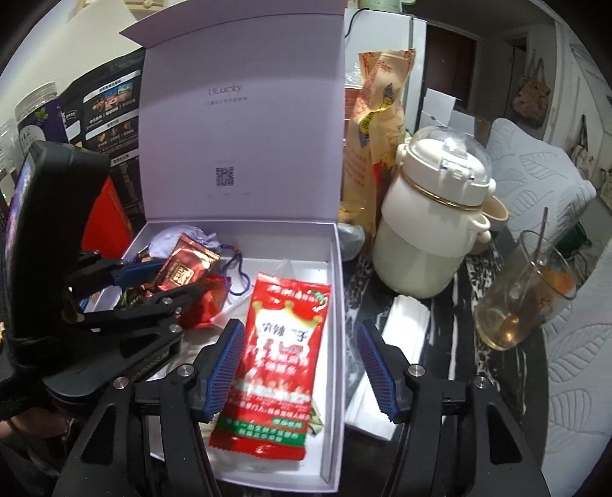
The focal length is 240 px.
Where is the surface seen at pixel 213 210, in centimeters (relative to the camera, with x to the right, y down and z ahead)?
(-9.0, -5.2, 22.6)

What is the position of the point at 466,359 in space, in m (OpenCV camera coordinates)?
(0.166, 0.099, 0.178)

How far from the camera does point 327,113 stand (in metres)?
0.179

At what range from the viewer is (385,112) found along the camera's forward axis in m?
0.156

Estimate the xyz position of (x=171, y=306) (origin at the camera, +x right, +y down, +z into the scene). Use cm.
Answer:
(-7.9, 2.8, 12.6)

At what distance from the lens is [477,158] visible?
137mm

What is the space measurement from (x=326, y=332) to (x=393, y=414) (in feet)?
0.461

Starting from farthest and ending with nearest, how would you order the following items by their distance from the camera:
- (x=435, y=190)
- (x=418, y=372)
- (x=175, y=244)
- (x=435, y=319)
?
(x=435, y=319), (x=175, y=244), (x=435, y=190), (x=418, y=372)

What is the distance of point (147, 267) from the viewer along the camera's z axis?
15.6 centimetres

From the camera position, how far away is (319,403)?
15.9 centimetres

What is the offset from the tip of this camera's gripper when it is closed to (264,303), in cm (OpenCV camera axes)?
(-2.6, -0.7, 3.1)

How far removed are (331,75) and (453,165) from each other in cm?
13.3

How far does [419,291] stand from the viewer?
0.209m

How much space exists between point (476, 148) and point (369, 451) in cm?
25.7

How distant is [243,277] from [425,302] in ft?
0.654

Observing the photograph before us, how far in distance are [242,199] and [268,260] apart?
75 mm

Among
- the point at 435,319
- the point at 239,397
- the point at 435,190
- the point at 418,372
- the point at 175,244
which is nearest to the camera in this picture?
the point at 418,372

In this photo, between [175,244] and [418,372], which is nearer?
[418,372]

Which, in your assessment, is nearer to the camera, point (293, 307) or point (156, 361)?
point (156, 361)

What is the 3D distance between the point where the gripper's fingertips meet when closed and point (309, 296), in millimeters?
41

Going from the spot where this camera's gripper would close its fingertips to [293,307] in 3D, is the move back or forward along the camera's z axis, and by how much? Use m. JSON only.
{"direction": "forward", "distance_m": 0.033}

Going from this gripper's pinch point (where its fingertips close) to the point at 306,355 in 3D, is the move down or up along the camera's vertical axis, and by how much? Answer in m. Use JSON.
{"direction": "down", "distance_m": 0.024}

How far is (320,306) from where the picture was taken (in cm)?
16.6

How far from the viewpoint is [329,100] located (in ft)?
0.570

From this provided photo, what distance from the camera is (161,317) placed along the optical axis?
11.6 cm

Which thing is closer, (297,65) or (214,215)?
(297,65)

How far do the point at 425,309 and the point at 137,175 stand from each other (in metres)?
0.355
